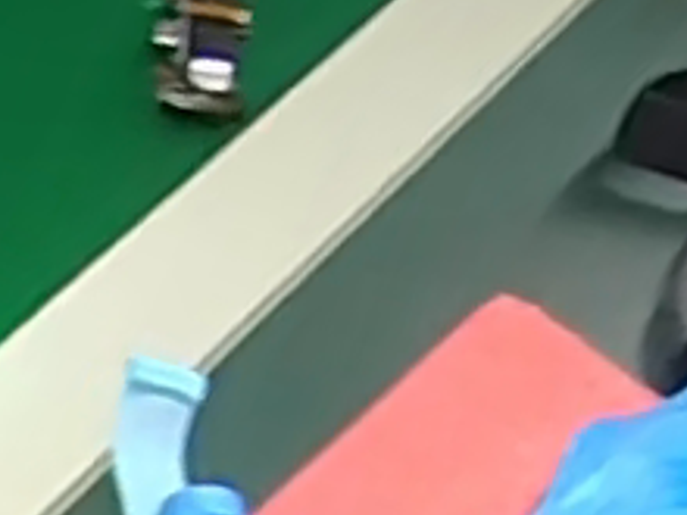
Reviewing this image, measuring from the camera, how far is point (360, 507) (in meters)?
0.448

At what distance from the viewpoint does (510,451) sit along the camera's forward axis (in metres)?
0.479

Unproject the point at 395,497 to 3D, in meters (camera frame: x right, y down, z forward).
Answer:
(0.012, 0.059, 0.452)

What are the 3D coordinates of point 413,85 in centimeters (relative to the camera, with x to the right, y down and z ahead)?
(2.1, -5.3, 57.0)

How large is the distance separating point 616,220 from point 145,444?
9.46 inches

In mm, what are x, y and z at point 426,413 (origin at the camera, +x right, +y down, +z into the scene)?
(21, 40, 472)

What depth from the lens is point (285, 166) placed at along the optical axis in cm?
52.2

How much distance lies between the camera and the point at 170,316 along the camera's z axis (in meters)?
0.482

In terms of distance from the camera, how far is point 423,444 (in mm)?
466

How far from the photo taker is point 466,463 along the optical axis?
46.9 cm

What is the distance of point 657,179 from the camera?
1.833 feet

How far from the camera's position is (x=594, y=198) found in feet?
1.848

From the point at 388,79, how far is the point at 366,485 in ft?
0.516

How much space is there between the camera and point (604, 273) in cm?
57.2
